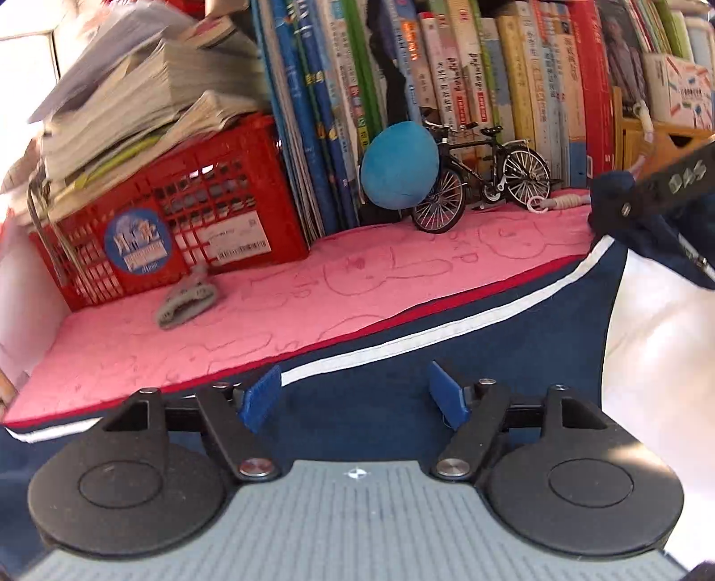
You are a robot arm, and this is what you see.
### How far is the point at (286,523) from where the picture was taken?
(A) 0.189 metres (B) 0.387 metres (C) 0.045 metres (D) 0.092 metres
C

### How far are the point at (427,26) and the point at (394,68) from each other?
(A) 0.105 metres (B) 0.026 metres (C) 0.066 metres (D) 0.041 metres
C

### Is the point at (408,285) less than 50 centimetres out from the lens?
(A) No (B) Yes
B

